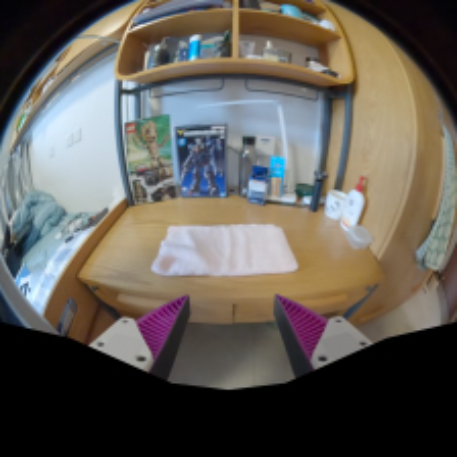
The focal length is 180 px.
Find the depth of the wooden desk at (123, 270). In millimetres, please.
405
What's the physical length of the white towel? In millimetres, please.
352
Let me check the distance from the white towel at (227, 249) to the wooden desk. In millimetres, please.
288
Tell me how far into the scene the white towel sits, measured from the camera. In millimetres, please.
464
